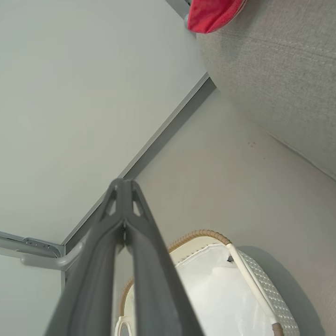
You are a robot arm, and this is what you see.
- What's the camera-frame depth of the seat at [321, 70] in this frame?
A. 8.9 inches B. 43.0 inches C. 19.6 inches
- A
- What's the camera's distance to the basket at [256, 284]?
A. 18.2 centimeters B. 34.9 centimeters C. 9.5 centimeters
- B
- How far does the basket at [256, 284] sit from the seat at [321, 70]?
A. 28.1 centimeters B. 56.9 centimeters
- A
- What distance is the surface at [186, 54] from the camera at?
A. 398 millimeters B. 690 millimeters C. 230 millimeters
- B
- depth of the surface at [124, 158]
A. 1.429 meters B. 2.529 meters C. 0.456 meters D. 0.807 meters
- D
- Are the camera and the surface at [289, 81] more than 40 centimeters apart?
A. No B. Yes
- A
